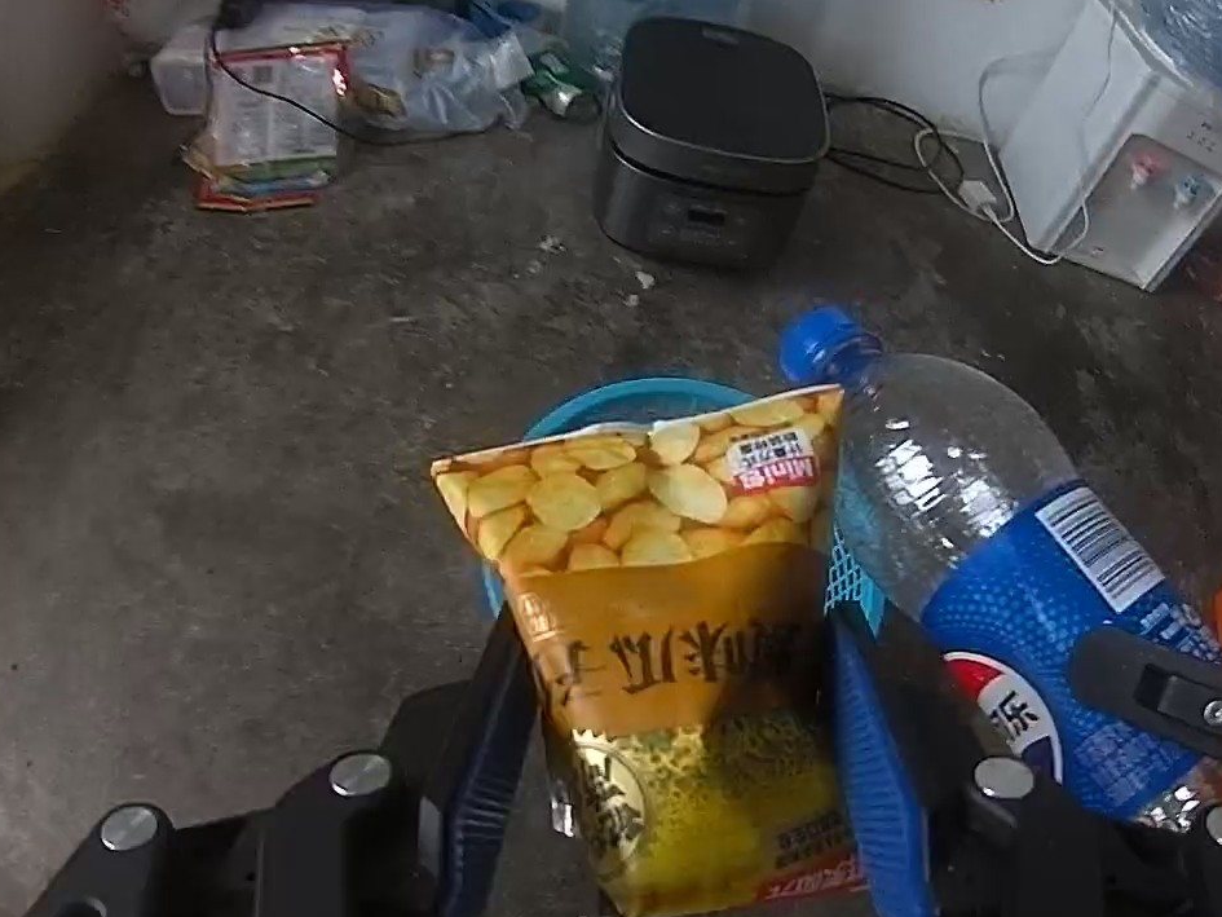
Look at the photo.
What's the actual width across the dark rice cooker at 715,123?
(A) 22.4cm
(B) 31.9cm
A
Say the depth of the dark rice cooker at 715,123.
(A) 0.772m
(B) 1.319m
A
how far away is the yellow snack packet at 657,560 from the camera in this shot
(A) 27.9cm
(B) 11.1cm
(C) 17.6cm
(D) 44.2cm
B
